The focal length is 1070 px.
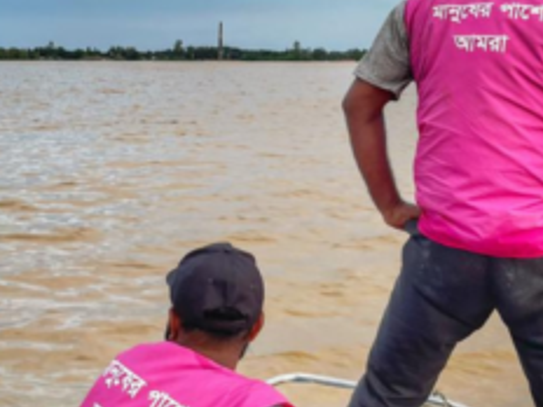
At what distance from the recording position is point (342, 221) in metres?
13.5

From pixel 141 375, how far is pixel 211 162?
16.9m

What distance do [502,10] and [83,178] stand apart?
1419cm

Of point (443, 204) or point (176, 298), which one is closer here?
point (176, 298)

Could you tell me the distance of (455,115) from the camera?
3.50 m

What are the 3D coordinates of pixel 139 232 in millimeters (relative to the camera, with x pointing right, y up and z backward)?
(-1517, -329, -12509)

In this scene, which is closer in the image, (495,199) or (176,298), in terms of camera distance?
(176,298)

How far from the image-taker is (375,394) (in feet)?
12.3

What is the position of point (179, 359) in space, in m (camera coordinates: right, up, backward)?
(-0.23, -0.38, -2.71)

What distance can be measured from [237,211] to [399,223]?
33.5 feet

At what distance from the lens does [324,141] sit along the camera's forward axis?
80.4 ft

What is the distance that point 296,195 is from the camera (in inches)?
607

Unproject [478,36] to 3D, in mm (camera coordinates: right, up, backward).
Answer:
(671, 542, -3408)

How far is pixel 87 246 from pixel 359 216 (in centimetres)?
384

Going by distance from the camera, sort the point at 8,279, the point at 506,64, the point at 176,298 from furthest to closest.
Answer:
the point at 8,279
the point at 506,64
the point at 176,298

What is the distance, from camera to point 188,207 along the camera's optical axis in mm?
14315

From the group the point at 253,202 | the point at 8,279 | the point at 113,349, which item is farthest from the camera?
the point at 253,202

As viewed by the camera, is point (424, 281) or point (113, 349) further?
point (113, 349)

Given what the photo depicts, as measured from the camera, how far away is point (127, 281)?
33.2 ft

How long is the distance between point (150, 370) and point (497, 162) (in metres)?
1.36

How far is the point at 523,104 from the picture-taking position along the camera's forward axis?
3392 millimetres

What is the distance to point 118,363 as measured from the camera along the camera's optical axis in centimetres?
276

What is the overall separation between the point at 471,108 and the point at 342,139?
21685mm
